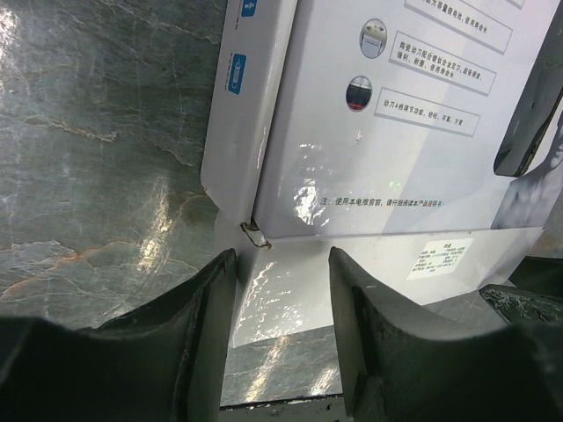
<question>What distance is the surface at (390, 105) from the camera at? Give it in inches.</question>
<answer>5.6</answer>
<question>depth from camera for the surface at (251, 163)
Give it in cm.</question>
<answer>13.2</answer>
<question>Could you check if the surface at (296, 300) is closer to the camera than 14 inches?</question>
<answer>Yes</answer>
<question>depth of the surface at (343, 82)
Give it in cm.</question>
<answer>12.7</answer>
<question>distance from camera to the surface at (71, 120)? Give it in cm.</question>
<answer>15.0</answer>
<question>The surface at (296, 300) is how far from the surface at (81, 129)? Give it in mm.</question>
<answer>125</answer>
